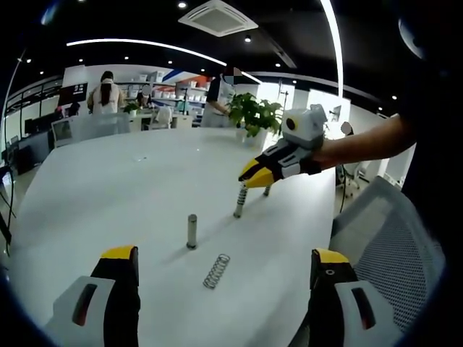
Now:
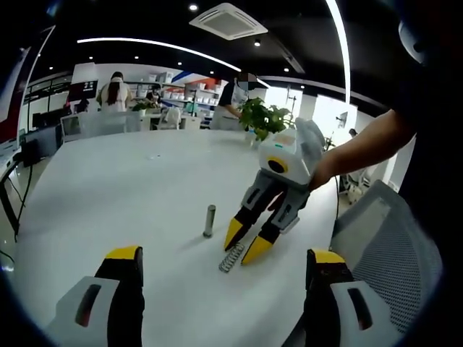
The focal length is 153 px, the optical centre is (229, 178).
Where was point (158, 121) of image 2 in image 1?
[149, 121]
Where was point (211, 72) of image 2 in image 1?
[202, 70]
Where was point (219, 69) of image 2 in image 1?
[210, 66]
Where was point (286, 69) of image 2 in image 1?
[278, 65]
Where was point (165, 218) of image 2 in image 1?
[146, 228]
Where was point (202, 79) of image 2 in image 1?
[194, 77]
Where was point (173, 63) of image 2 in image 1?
[164, 62]
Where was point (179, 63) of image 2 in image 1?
[170, 62]
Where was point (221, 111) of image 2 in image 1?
[209, 108]
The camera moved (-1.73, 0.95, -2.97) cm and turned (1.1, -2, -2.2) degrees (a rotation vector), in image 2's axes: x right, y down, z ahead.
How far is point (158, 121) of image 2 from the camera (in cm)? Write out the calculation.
In image 1: (149, 121)
Lens distortion: too large to triangulate
Estimated depth ≈ 255.5 cm
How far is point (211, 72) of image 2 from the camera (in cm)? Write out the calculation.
In image 1: (202, 70)
Lens distortion: too large to triangulate
Estimated depth ≈ 459.9 cm
